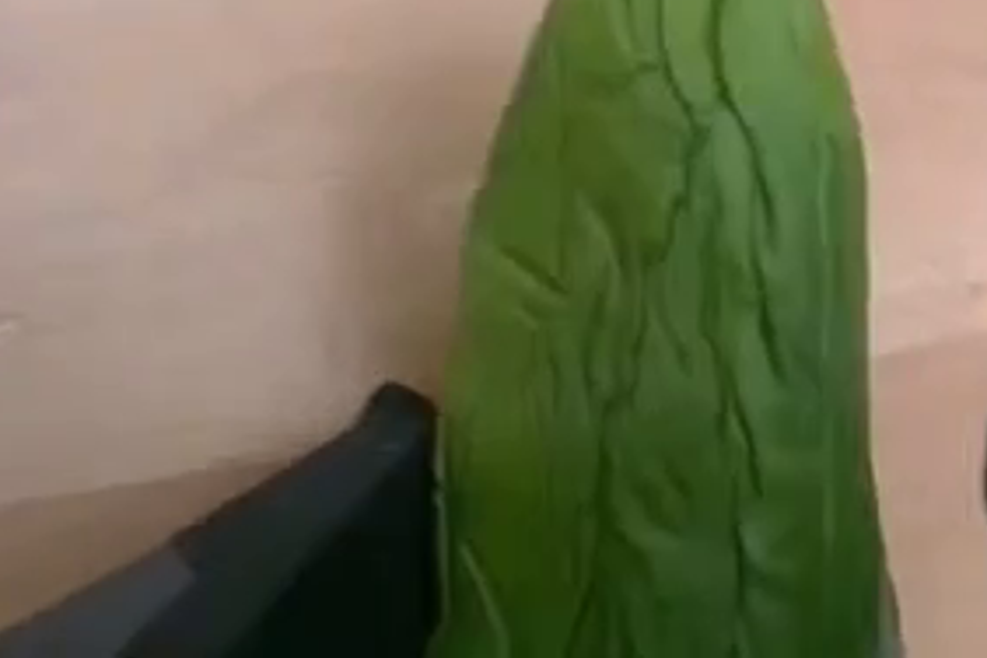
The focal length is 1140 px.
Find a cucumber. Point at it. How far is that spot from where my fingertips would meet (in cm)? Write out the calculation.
Where the fingertips would meet: pixel (712, 468), depth ≈ 11.0 cm
Cucumber: pixel (670, 400), depth ≈ 8.1 cm
Forward = object depth - fingertip depth = 8.1 - 11.0 = -2.9 cm
Right of the fingertips ≈ -0.6 cm
Down from the fingertips ≈ -1.0 cm
Distance = sqrt(forward^2 + right^2 + down^2) = sqrt((-2.9)^2 + (-0.6)^2 + (-1.0)^2) = 3.1 cm
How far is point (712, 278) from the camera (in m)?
0.081
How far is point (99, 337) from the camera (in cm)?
8.7
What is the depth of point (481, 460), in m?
0.086
